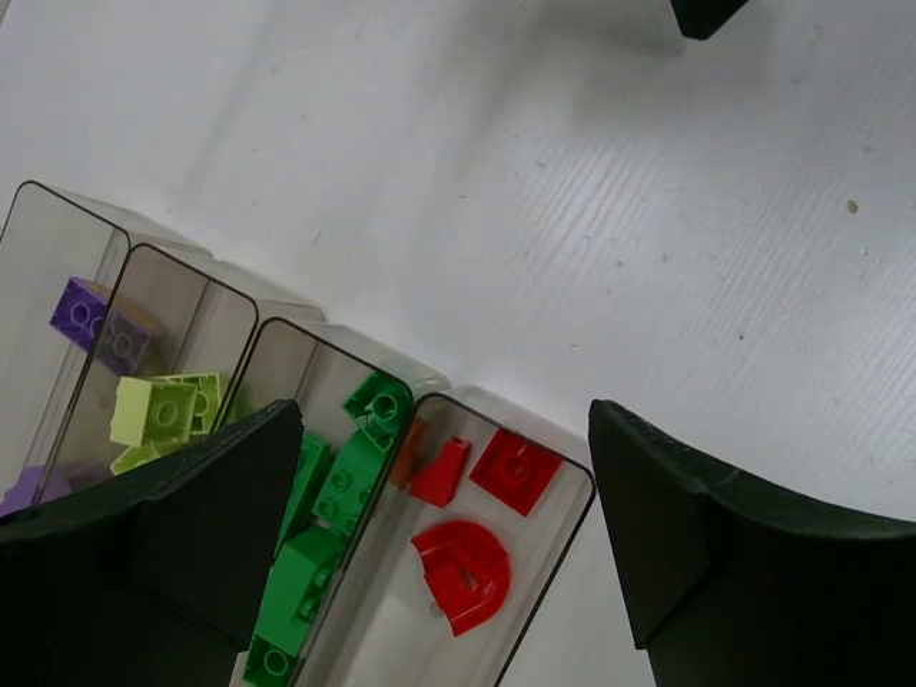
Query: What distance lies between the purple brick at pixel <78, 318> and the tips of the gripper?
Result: 269 mm
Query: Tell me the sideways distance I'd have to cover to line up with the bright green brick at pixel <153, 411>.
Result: left 141 mm
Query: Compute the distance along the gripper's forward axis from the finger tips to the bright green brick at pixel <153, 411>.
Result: 64 mm
